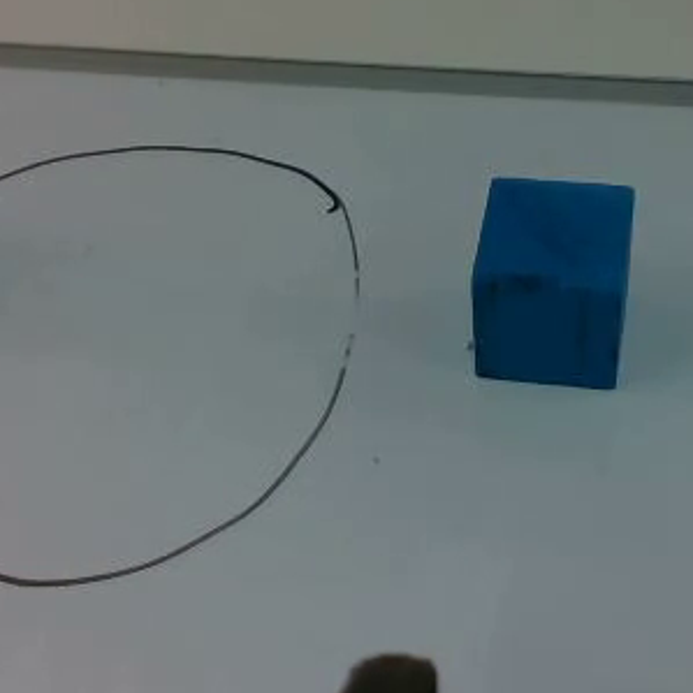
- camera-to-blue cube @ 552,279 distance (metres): 0.442
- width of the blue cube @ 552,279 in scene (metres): 0.048
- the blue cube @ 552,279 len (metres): 0.068
